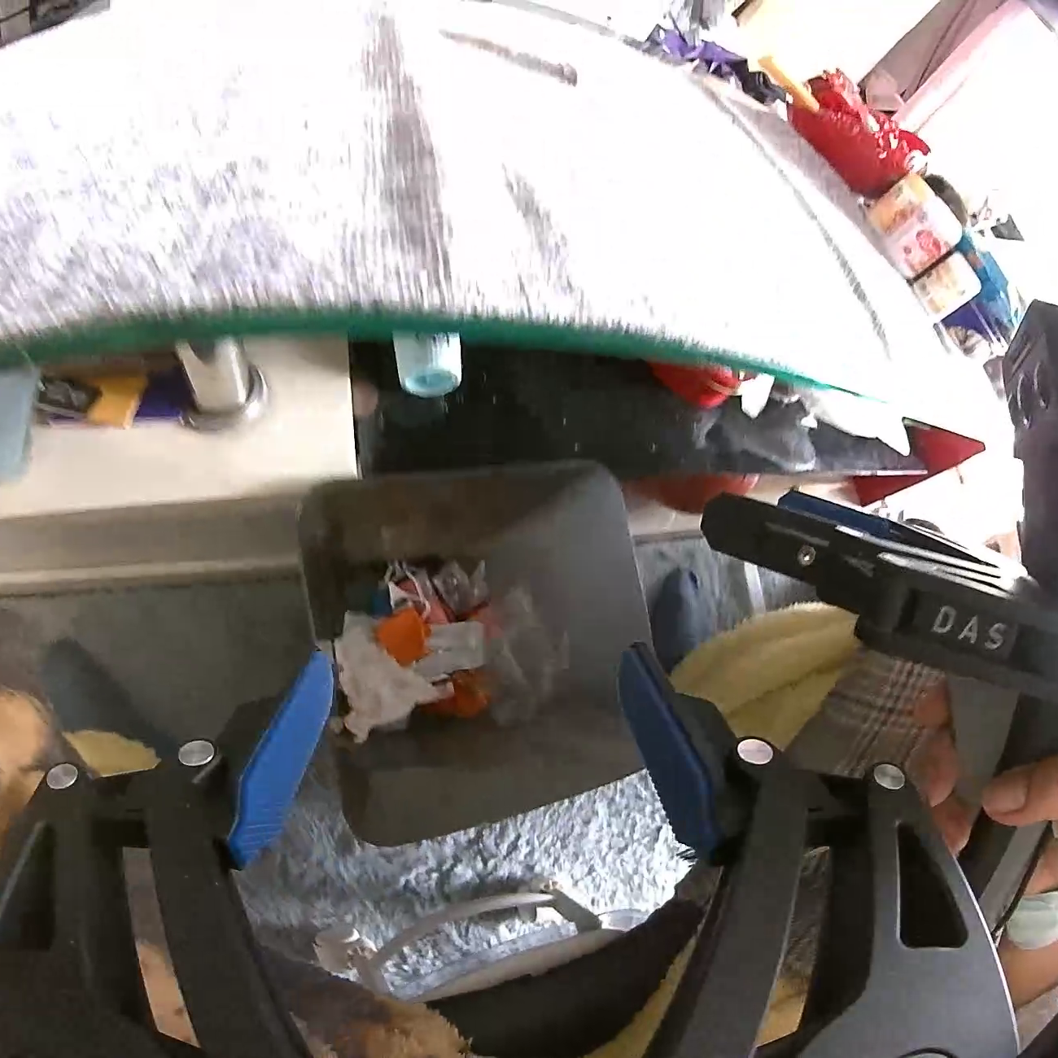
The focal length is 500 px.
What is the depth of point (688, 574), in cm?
57.8
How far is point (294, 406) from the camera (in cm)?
27.1
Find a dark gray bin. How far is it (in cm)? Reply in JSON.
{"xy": [560, 522], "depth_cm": 29.0}
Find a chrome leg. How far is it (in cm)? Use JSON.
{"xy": [218, 383], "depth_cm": 22.7}
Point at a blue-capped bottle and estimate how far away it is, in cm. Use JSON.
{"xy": [427, 371], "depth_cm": 28.1}
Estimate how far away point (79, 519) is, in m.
0.22
